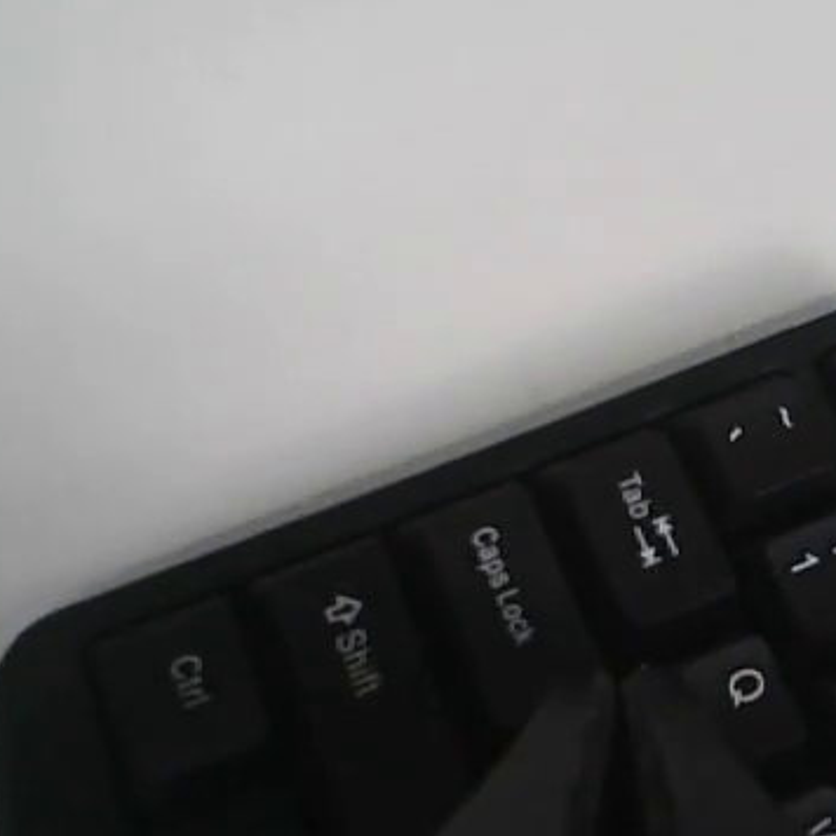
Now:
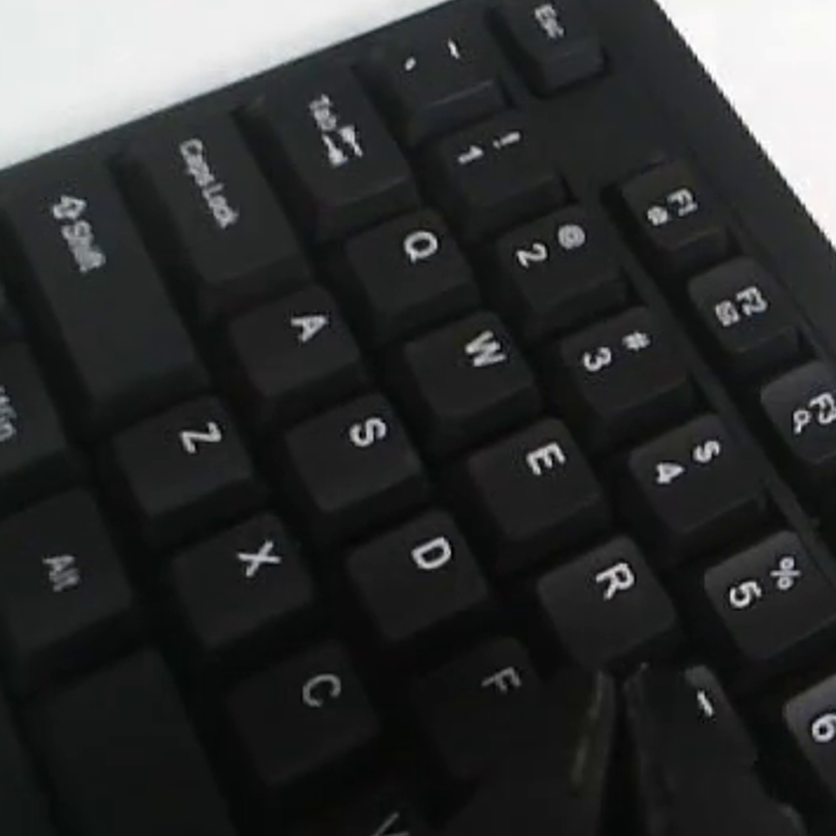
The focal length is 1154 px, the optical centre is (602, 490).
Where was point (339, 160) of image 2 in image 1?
[651, 561]
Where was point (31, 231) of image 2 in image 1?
[297, 629]
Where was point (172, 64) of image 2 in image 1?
[437, 361]
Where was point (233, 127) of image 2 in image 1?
[527, 499]
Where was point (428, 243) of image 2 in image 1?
[756, 683]
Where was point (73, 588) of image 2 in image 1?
out of view
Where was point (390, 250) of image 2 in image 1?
[712, 690]
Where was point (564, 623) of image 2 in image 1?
out of view
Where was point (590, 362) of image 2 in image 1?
out of view
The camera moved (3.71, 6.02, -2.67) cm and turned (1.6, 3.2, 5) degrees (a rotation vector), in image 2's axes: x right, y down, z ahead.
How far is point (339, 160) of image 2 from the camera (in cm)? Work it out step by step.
Match in image 1: (651, 561)
Lens distortion: small
With the camera's turn undone = (651, 561) rotated by (-1.6, -3.2, -5) degrees = (594, 592)
Parallax in y = 592 - 160 = 432 px
Pixels from centre = 592 - 490 = 102 px
Depth = (focal length × move down - pixels from centre × move ahead) / parallax = (1154 × 6.02 - 102 × (-2.67)) / 432 = (6947.08 - (-272.34)) / 432 = 7219.42 / 432 = 16.7 cm
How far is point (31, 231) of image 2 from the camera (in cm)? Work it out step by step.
Match in image 1: (297, 629)
Lens distortion: small
With the camera's turn undone = (297, 629) rotated by (-1.6, -3.2, -5) degrees = (241, 694)
Parallax in y = 694 - 231 = 463 px
Pixels from centre = 694 - 490 = 204 px
Depth = (focal length × move down - pixels from centre × move ahead) / parallax = (1154 × 6.02 - 204 × (-2.67)) / 463 = (6947.08 - (-544.68)) / 463 = 7491.76 / 463 = 16.2 cm
